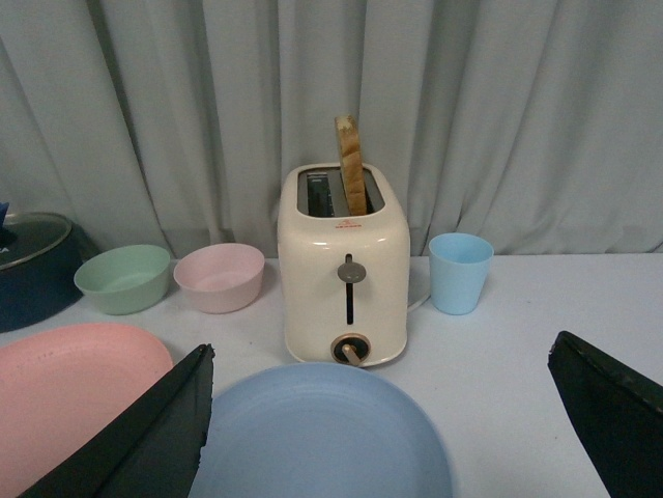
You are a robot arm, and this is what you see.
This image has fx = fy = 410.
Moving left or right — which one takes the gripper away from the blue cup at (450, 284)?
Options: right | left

left

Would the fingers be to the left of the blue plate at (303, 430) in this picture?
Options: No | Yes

No

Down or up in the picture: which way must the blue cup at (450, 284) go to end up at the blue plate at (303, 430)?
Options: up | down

down

